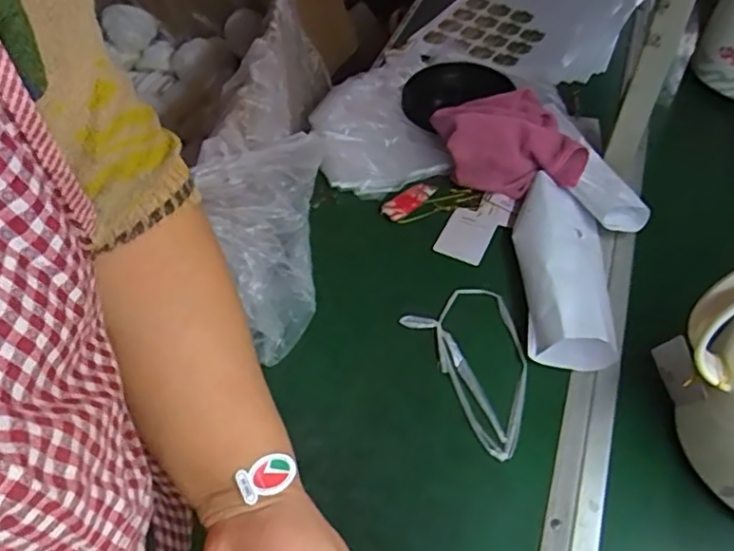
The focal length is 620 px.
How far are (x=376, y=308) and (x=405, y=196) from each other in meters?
0.15

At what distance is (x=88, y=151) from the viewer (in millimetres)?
296

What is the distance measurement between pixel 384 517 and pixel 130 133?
33.4cm

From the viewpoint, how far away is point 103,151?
30.5 cm

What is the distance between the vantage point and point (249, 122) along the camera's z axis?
64.1 centimetres

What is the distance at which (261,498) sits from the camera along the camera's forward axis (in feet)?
1.05

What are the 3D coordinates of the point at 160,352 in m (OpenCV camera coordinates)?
(-0.109, 0.041, 0.334)

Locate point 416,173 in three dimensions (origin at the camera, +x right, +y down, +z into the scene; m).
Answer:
(0.056, -0.116, 0.706)

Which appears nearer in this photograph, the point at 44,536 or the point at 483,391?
the point at 44,536

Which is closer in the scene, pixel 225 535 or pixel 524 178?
pixel 225 535

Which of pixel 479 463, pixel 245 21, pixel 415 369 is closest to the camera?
pixel 479 463

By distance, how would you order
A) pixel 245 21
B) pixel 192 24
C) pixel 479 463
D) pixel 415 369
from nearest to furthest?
pixel 479 463, pixel 415 369, pixel 245 21, pixel 192 24

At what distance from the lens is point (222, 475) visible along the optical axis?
32.6 centimetres

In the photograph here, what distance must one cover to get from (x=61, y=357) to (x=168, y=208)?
12.5cm

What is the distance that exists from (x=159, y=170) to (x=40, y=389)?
0.508 feet

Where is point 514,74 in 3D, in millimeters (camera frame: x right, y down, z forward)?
(197, -268, 829)

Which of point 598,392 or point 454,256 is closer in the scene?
point 598,392

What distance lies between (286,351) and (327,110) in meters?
0.34

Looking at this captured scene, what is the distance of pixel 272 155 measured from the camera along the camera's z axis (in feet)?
1.96

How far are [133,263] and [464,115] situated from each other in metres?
0.45

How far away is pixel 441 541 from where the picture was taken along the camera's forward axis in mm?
469

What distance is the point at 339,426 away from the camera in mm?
522

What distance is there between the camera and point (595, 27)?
0.96m
